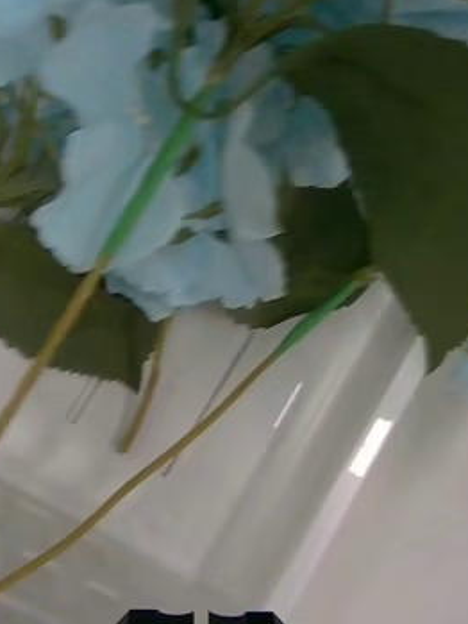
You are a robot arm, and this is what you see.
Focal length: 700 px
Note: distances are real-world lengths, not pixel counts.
Input: Length of the straight line joining pixel (x=13, y=235) and pixel (x=275, y=489)?
Output: About 16.0 cm, straight-line.
Input: Of pixel (x=13, y=235) and pixel (x=167, y=540), which is a longer way from the camera?
Output: Pixel (x=167, y=540) is further away.
Input: From where this photo was taken, how far away is pixel (x=161, y=560)?
Output: 30.5 cm from the camera.
Input: Compute the norm of the vector from pixel (x=445, y=388) to pixel (x=22, y=317).
Output: About 21.7 cm, straight-line.
Input: Quick one: pixel (x=22, y=317) or pixel (x=445, y=388), which is farther out from the camera?
Output: Pixel (x=445, y=388), by depth.
Input: What is the depth value of pixel (x=275, y=489)?
Output: 31.9 cm from the camera.
Input: From where this photo was taken, how far away is pixel (x=106, y=610)?
Output: Maybe 23.7 cm.
